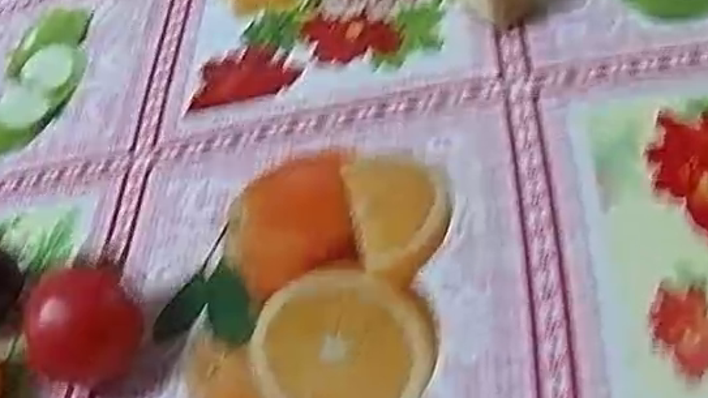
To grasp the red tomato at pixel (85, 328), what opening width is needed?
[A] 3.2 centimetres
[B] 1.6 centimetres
[A] 3.2 centimetres

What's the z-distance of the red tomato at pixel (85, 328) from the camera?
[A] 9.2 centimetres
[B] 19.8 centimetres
[B] 19.8 centimetres

